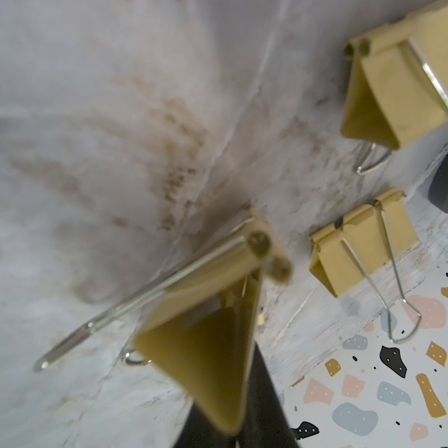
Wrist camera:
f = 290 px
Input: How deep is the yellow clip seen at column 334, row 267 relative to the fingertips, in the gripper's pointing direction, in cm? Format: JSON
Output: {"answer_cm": 3.9}
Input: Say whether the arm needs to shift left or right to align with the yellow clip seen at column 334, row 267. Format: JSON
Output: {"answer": "right"}
